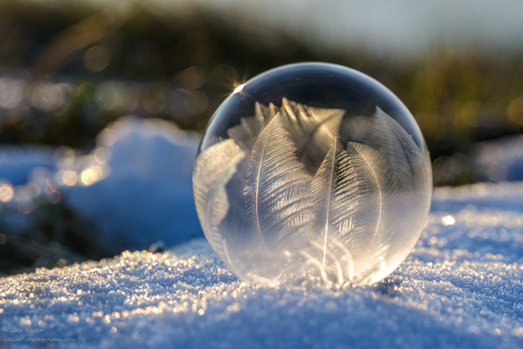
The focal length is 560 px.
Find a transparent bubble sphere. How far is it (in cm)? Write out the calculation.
Position in the image: (312, 178)
Opposite edges: (193, 175), (431, 182)
Size in pixels = sqrt((431 - 193)**2 + (182 - 175)**2) = 238 px
Real size ~ 5.0 cm
Distance = focal length * real size / size in pixels = 560 * 5.0 / 238 = 11.8 cm
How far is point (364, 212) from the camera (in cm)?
11.6
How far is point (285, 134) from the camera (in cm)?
11.6
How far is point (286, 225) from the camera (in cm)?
11.7
